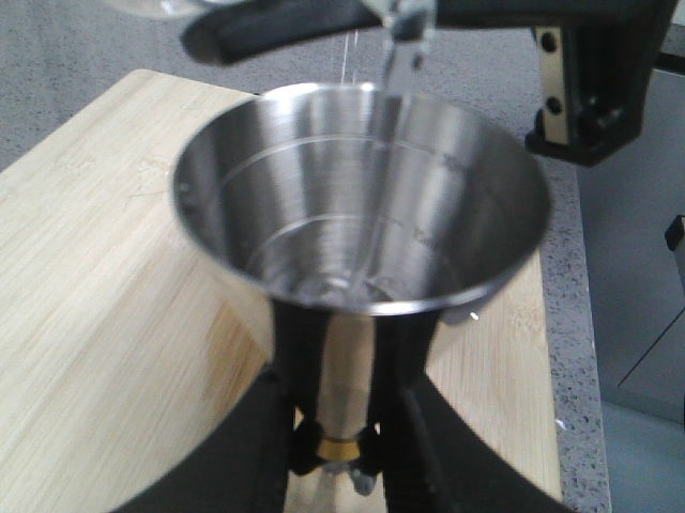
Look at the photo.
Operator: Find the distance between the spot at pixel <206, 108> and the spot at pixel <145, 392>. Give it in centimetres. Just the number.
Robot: 20.7
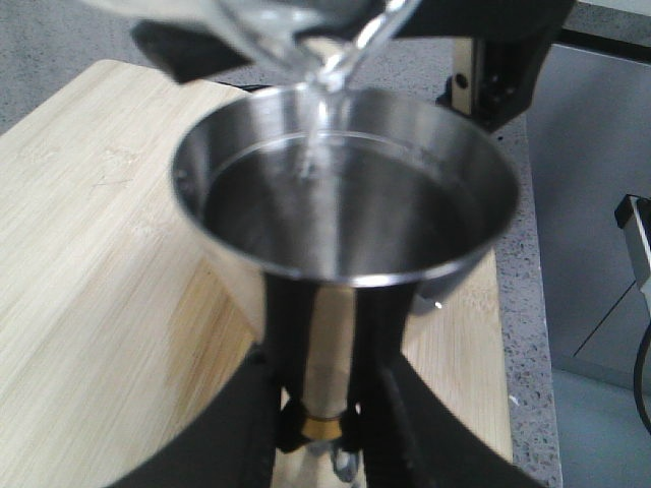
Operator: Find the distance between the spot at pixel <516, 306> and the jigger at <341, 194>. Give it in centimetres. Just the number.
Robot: 17.6
